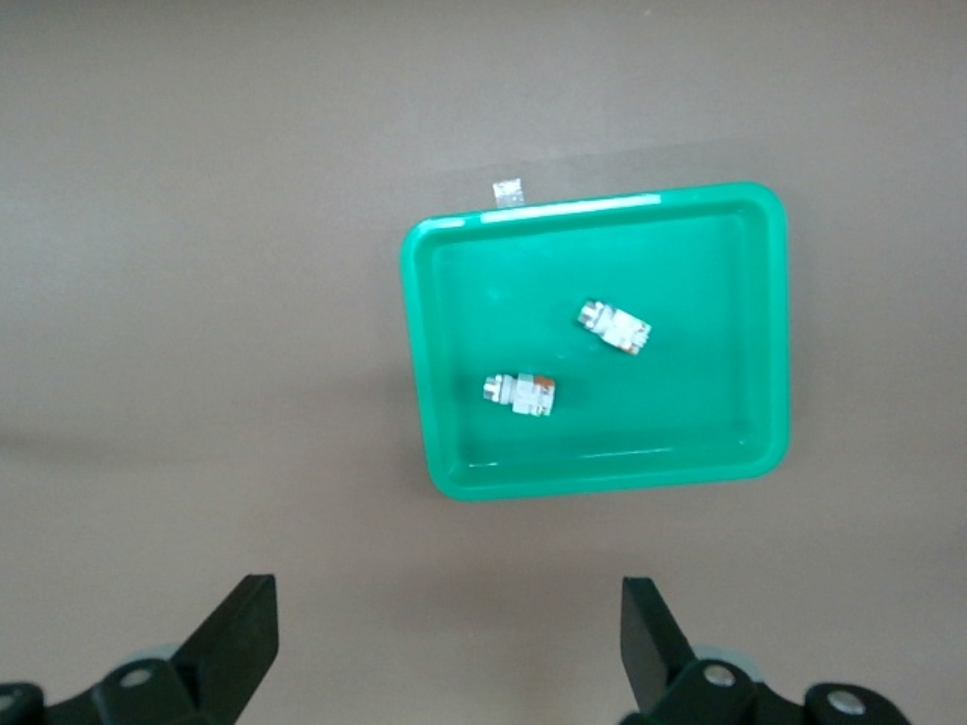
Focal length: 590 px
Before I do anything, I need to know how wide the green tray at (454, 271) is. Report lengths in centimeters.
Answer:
33.6
